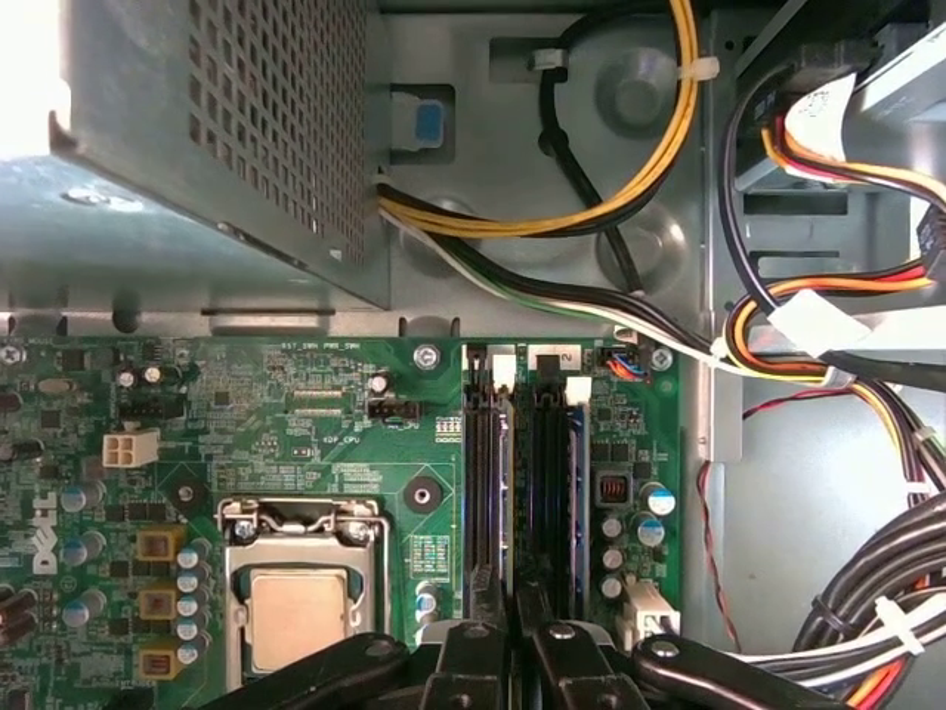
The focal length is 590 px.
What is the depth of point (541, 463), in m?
0.17
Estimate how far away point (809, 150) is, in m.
0.13
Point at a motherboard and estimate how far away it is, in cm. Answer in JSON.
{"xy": [296, 428], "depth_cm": 18.4}
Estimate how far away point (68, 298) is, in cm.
15.4
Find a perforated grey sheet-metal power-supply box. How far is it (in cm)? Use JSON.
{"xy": [223, 133], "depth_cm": 6.8}
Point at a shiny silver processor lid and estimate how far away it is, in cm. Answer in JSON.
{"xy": [302, 614], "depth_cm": 17.9}
